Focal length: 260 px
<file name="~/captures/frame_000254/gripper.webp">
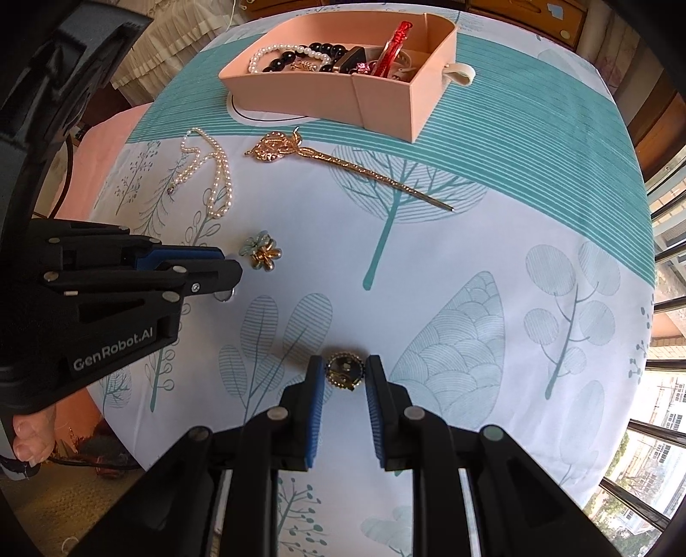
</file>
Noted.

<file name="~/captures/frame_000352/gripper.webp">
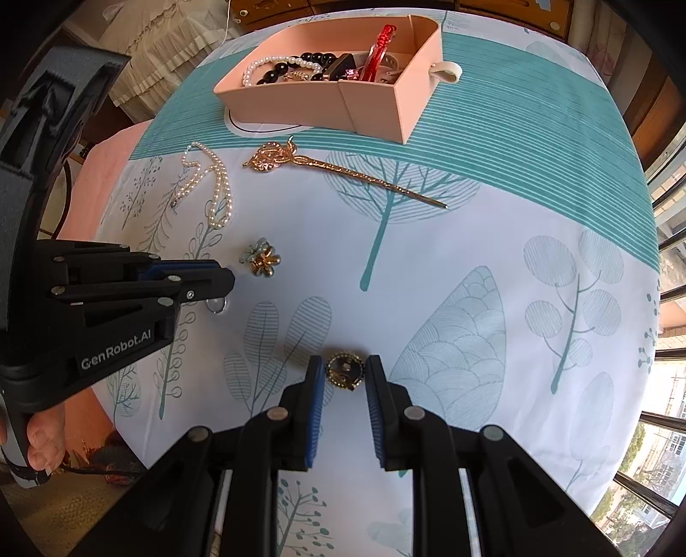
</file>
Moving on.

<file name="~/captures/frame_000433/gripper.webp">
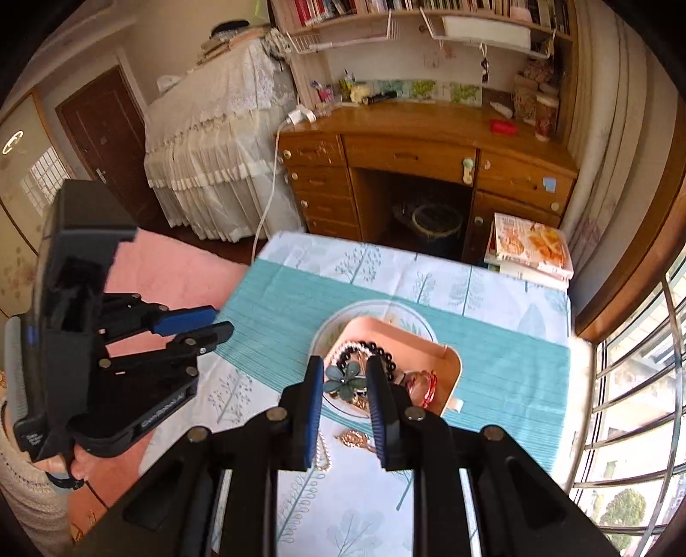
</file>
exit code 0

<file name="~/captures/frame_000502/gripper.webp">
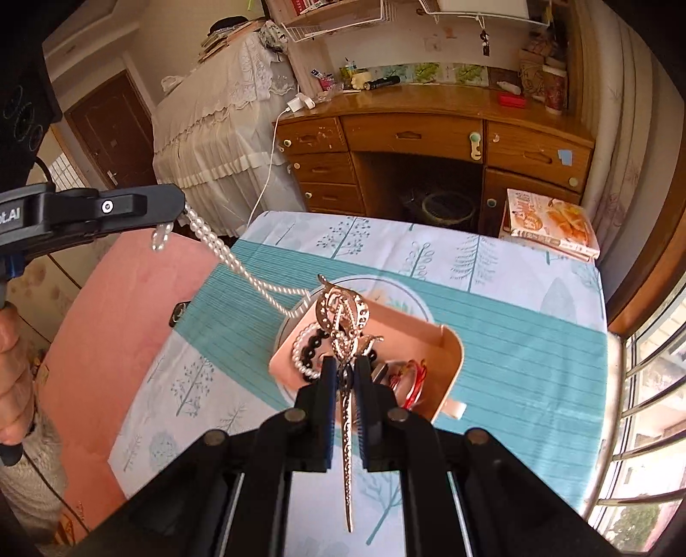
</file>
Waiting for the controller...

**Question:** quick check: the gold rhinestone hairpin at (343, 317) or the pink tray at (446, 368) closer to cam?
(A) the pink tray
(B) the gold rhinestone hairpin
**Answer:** (B) the gold rhinestone hairpin

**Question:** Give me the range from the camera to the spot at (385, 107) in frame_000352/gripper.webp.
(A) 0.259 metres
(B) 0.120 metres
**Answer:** (B) 0.120 metres

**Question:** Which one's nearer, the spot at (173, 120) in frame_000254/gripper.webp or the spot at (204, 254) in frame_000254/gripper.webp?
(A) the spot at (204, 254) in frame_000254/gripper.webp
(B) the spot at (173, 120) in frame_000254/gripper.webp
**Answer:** (A) the spot at (204, 254) in frame_000254/gripper.webp

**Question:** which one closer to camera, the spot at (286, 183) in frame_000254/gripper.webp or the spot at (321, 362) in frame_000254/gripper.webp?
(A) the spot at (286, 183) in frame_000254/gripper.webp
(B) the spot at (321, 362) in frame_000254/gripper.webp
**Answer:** (B) the spot at (321, 362) in frame_000254/gripper.webp

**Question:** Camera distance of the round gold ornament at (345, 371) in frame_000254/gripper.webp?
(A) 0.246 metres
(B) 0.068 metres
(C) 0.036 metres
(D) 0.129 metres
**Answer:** (D) 0.129 metres

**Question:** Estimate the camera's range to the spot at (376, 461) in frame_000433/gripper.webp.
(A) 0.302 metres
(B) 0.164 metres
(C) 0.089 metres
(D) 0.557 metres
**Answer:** (A) 0.302 metres

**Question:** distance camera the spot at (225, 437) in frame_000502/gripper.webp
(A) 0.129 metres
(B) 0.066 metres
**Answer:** (B) 0.066 metres

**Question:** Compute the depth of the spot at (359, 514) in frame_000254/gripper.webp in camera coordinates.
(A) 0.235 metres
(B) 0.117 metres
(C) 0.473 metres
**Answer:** (B) 0.117 metres

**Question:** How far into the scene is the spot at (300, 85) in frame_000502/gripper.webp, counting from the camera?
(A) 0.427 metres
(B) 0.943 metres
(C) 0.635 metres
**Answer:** (B) 0.943 metres

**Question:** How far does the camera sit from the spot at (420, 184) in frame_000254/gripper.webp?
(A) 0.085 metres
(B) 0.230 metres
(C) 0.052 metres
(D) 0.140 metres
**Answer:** (D) 0.140 metres

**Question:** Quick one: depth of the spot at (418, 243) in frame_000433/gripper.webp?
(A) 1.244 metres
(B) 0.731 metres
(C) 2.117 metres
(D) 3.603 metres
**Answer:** (A) 1.244 metres

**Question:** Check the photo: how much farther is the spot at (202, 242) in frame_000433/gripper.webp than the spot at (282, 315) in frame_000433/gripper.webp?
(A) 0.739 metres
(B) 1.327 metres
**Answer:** (B) 1.327 metres

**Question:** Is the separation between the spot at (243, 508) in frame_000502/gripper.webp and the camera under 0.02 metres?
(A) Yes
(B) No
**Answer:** (B) No

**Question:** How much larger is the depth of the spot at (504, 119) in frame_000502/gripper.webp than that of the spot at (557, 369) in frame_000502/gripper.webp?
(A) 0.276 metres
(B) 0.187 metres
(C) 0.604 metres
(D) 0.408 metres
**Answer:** (A) 0.276 metres

